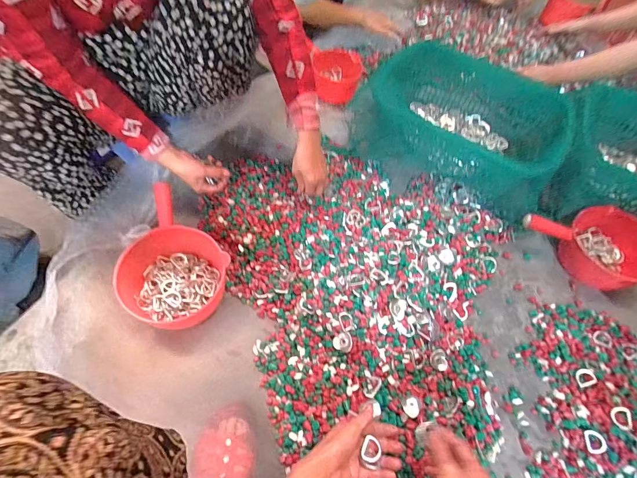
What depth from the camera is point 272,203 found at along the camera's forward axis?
0.770 m

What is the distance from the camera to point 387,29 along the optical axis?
1108 mm

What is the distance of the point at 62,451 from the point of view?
23.4 centimetres

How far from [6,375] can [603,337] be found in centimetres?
94.7

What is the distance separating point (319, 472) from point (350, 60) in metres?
1.032

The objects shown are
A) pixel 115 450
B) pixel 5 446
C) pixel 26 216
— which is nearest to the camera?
pixel 5 446

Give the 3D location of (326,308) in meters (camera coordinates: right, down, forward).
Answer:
(0.015, 0.136, 0.650)

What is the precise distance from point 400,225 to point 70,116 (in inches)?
26.15

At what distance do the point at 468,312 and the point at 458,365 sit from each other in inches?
4.58

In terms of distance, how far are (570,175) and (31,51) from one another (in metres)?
1.080

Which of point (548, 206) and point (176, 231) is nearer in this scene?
point (176, 231)

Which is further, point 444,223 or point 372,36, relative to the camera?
point 372,36

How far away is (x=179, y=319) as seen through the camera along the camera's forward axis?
641 millimetres

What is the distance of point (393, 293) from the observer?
0.651m

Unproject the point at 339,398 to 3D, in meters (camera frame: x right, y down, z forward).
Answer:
(0.038, 0.283, 0.595)

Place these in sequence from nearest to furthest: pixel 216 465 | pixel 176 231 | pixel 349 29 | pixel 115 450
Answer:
pixel 115 450, pixel 216 465, pixel 176 231, pixel 349 29

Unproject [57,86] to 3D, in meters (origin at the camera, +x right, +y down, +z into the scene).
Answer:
(-0.415, -0.242, 0.532)

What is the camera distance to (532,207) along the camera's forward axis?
793 mm

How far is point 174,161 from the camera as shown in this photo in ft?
2.187

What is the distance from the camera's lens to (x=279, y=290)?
0.674m

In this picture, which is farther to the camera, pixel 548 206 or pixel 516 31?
pixel 516 31

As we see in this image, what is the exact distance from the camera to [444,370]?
2.089 feet

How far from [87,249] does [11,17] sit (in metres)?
0.405
